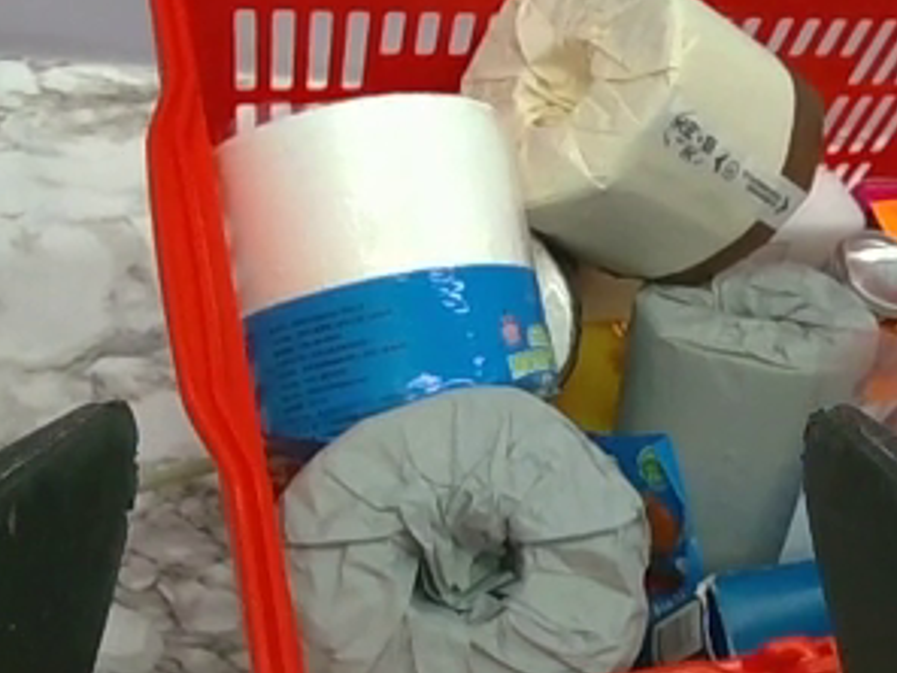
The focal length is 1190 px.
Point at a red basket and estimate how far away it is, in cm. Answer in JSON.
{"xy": [283, 37], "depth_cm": 49.3}
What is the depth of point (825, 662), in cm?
32.5
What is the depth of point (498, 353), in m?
0.391
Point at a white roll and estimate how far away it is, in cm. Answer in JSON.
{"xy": [646, 113], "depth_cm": 43.8}
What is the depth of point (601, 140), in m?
0.449
